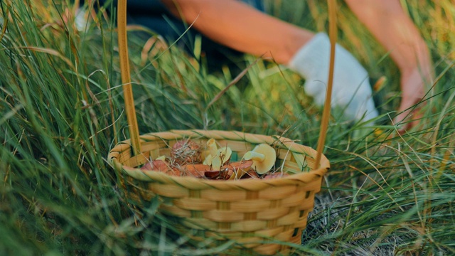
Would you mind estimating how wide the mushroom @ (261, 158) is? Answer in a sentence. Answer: Measured across, the mushroom @ (261, 158) comes to 3.6 cm.
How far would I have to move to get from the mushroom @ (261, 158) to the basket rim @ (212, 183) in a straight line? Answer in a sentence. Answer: The vector from the mushroom @ (261, 158) to the basket rim @ (212, 183) has a length of 13.8 cm.
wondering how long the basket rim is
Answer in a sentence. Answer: Taking its longest dimension, the basket rim measures about 20.8 cm.
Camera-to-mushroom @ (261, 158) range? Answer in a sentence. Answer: The scene depth at the mushroom @ (261, 158) is 83.5 cm.
